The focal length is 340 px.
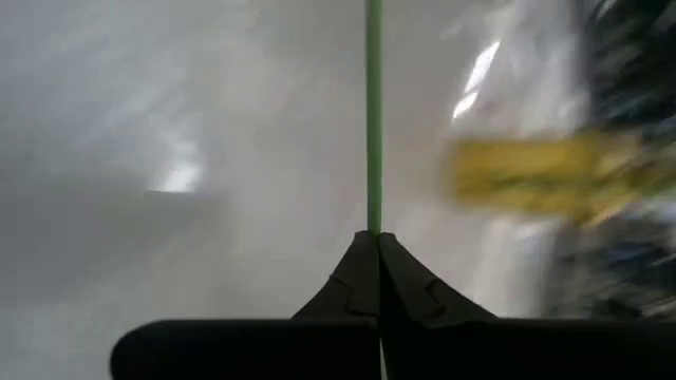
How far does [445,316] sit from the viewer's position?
0.058m

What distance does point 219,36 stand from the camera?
0.122m

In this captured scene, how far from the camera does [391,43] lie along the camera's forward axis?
188 millimetres

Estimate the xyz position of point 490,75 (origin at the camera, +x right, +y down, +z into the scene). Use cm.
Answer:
(12.7, -10.0, 28.9)

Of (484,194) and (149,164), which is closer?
(149,164)

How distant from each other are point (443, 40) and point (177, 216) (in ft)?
0.654

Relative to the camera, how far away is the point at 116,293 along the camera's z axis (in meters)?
0.106

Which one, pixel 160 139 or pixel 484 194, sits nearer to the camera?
pixel 160 139

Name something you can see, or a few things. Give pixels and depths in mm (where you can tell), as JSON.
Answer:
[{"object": "yellow vase", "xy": [549, 177], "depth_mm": 235}, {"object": "thin green stem", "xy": [374, 116]}]

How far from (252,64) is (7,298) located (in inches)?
4.05

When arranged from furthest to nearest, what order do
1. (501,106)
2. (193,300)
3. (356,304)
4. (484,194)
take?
(501,106) > (484,194) > (193,300) > (356,304)

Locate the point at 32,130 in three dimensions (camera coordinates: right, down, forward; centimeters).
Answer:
(-8.2, -1.6, 8.9)

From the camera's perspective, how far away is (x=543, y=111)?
1.336 feet

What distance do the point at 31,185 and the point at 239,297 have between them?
0.077m

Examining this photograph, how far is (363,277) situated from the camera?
0.074 metres

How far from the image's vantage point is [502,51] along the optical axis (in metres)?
0.299

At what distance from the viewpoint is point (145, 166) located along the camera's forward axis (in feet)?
0.356

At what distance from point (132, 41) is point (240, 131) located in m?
0.044
